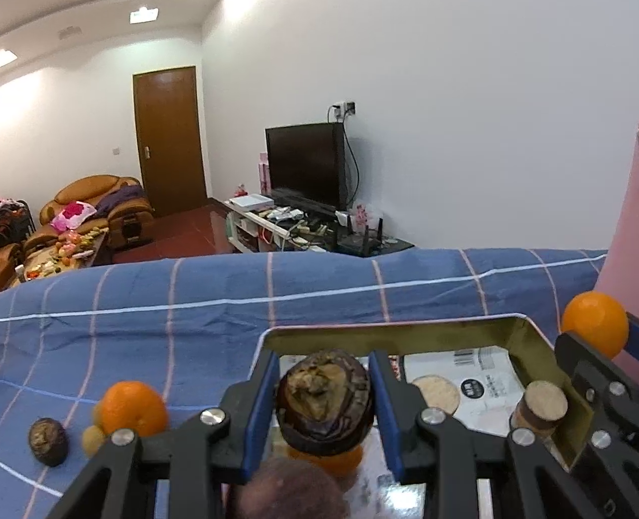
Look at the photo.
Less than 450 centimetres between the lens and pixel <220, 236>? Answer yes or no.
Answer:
Yes
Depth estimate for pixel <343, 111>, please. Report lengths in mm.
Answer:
Roughly 1471 millimetres
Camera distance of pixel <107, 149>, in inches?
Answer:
Roughly 122.3 inches
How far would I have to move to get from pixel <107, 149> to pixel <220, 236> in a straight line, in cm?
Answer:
Roughly 212.6 centimetres
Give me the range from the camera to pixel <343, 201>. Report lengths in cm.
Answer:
Roughly 149.4 centimetres
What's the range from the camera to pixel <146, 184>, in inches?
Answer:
Roughly 140.6 inches
